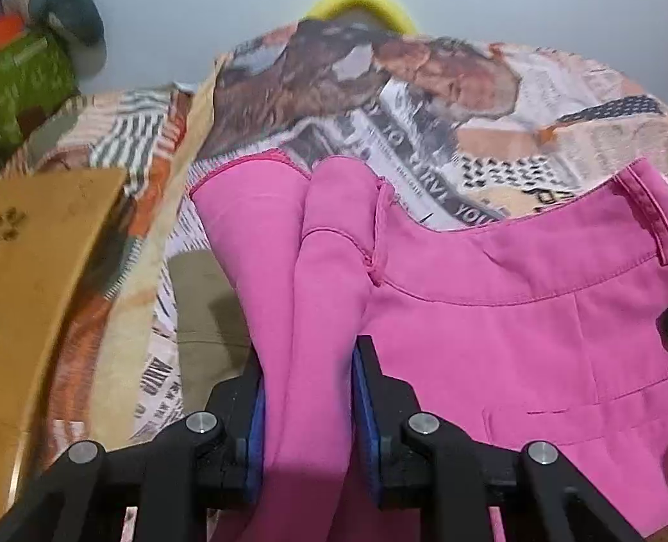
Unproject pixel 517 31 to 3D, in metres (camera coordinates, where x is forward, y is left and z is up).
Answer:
(1.072, -0.651, 0.812)

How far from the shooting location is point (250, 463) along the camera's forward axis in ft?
0.242

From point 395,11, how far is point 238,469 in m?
1.295

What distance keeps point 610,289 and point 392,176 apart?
10.98 inches

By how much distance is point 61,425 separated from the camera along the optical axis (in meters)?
0.272

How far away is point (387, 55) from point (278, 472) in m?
0.497

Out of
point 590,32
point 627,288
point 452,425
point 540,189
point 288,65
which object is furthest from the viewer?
point 590,32

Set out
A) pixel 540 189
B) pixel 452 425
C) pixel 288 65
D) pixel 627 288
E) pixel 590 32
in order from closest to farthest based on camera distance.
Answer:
pixel 452 425, pixel 627 288, pixel 540 189, pixel 288 65, pixel 590 32

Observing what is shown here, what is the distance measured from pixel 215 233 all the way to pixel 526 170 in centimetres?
39.4

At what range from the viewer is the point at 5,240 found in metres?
0.360

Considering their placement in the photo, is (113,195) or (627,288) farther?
(113,195)

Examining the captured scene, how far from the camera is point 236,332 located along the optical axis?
0.780 ft

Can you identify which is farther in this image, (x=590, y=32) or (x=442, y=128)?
(x=590, y=32)

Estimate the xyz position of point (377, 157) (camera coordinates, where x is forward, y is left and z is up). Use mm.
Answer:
(404, -47, 119)

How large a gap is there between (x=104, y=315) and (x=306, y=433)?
0.345 metres

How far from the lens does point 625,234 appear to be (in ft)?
0.514

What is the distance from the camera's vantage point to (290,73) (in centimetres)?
42.9

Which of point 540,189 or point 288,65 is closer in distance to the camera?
point 540,189

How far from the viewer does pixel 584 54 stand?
1107 millimetres

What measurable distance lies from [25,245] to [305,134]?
35.2 centimetres

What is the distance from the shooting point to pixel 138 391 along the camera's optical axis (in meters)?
0.243

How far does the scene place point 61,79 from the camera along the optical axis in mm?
980

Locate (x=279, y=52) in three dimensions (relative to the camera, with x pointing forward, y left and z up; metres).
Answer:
(0.452, 0.068, 0.283)
